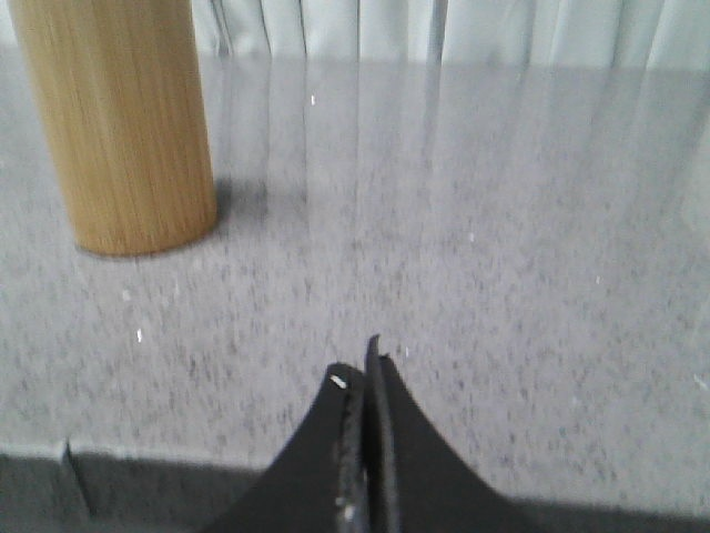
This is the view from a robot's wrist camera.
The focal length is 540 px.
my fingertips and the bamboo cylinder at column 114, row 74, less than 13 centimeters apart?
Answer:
no
